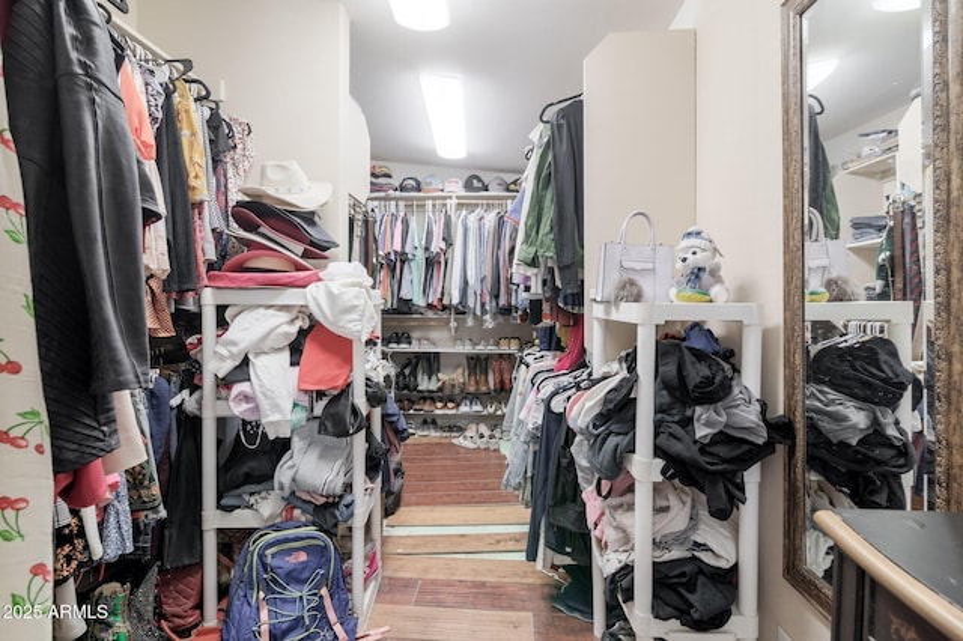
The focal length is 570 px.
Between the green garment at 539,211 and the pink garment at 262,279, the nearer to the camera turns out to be the pink garment.
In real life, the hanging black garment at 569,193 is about 0.74 m long.
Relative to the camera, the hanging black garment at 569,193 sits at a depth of 2.21 m.
